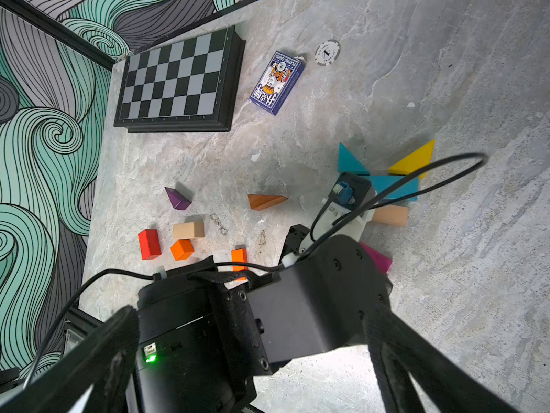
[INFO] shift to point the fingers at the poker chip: right by 12.6 cm; up by 12.4 cm
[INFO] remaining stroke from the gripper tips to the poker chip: 38.8 cm
